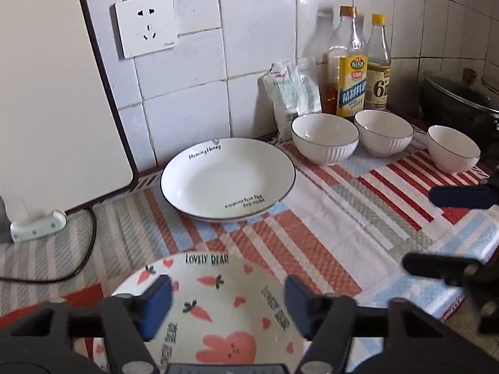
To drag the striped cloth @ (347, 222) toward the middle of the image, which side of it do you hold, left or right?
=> Left.
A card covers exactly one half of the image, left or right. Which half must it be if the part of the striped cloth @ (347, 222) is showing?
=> Left.
